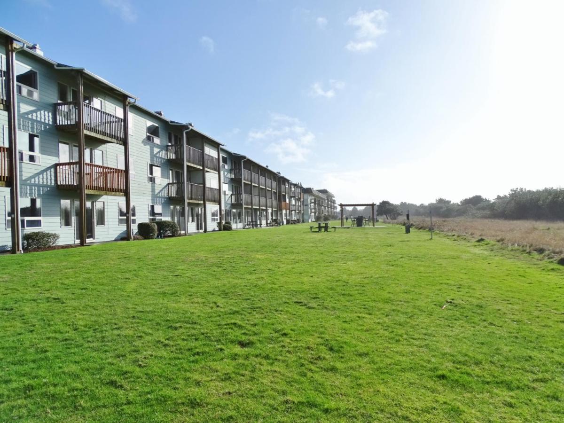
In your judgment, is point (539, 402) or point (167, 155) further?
point (167, 155)

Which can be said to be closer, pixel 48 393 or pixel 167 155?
pixel 48 393

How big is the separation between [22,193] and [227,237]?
10.4 m

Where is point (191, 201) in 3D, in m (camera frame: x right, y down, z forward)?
(-7.48, -0.80, 27.36)

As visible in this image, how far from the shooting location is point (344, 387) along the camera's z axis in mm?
3641

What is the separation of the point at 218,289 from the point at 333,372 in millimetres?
4015

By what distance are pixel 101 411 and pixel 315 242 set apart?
15.3m

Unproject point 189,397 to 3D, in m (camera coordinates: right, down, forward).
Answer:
(-0.97, 1.95, 3.46)

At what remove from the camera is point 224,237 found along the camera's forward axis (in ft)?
69.6

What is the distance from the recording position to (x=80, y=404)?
11.1 ft

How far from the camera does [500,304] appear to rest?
22.2 feet

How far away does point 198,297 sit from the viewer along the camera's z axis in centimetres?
686

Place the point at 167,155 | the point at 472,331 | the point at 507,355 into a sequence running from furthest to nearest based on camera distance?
1. the point at 167,155
2. the point at 472,331
3. the point at 507,355

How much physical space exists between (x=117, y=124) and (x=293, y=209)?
5493 centimetres

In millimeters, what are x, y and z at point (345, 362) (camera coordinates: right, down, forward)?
(812, 1920, 4219)

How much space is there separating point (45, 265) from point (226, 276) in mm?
5314

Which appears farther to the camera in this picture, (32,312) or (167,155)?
(167,155)

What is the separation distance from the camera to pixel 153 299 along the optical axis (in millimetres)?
6645

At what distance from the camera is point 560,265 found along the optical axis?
1123 cm

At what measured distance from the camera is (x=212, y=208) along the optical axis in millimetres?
33594

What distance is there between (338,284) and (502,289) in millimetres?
3888

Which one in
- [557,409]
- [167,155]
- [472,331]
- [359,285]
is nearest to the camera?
[557,409]

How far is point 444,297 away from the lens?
23.3ft
